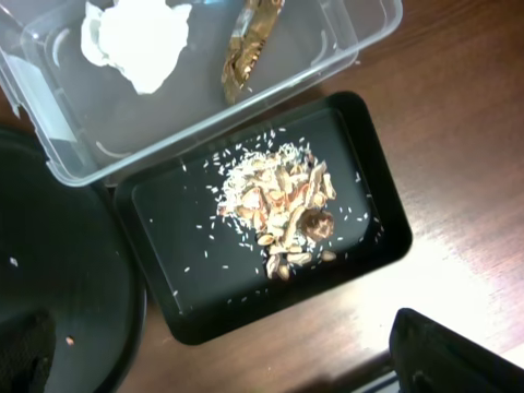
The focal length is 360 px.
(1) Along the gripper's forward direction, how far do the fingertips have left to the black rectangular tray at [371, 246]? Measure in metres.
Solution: 0.273m
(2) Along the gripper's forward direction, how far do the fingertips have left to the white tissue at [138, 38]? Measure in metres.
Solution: 0.275m
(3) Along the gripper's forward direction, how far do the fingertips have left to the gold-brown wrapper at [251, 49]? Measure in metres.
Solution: 0.313m
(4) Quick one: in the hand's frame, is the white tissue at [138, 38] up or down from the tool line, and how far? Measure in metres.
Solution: up by 0.068m
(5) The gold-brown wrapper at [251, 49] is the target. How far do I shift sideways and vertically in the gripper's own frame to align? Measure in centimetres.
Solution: right by 2.9cm; up by 5.8cm
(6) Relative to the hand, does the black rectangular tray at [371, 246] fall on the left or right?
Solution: right
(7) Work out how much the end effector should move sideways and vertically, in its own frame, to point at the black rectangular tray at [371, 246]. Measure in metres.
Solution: right by 0.170m; down by 0.148m
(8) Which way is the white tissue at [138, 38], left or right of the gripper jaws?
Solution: left
